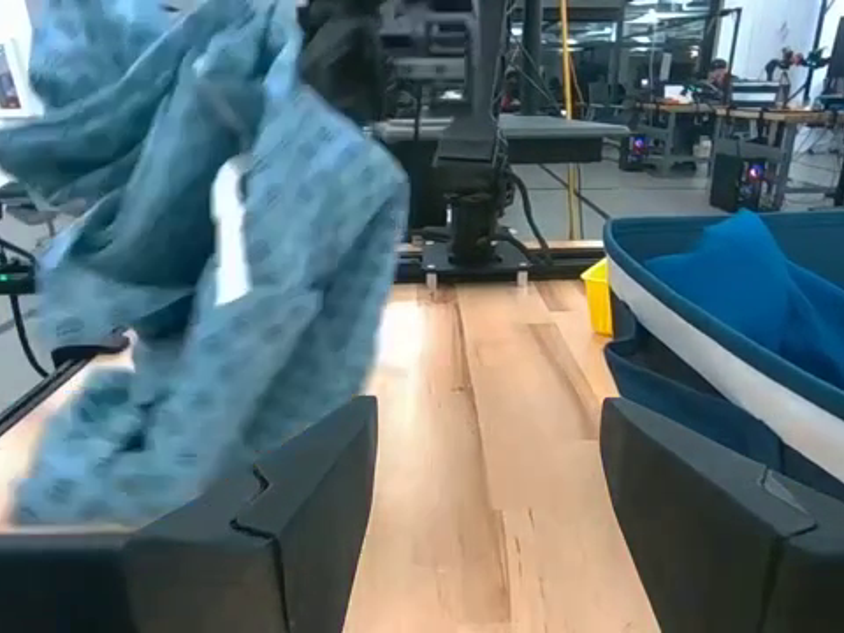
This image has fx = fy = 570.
How far is it from the fingertips to the navy tub located at 802,414? [mm] A rough figure will do.
140
